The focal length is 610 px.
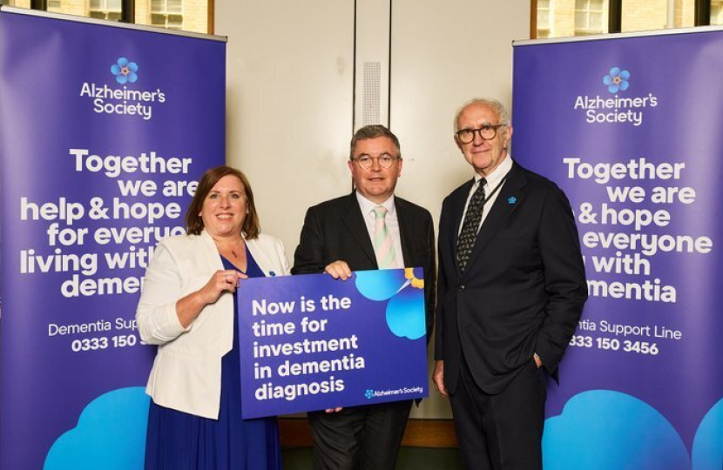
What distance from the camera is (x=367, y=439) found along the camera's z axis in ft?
8.02

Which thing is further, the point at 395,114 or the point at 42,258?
the point at 395,114

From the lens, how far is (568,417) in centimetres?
291

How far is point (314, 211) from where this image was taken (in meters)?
2.54

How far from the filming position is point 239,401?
2070 mm

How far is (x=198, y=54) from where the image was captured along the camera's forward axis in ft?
10.1

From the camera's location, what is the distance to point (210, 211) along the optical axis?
2162 millimetres

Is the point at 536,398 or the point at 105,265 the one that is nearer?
the point at 536,398

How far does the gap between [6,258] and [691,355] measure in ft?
9.92

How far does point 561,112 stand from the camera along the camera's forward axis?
9.66 feet

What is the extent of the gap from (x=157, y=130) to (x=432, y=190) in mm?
2054

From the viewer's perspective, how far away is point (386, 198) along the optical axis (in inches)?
98.6

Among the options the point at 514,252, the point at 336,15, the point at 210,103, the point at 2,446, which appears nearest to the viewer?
the point at 514,252

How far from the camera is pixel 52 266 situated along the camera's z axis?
2693 millimetres

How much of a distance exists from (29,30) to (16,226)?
2.79 feet

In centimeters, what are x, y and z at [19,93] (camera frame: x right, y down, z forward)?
(-147, -61, 263)

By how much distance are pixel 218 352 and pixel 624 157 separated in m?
2.01

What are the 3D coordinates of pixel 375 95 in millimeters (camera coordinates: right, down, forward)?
(101, -983, 4301)

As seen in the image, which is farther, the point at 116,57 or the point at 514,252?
the point at 116,57

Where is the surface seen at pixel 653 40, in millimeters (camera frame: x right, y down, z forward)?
(1328, -885, 2779)

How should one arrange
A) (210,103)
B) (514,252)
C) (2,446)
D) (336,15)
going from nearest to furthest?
(514,252) < (2,446) < (210,103) < (336,15)

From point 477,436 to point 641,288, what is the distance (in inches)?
42.7

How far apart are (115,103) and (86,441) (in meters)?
1.56
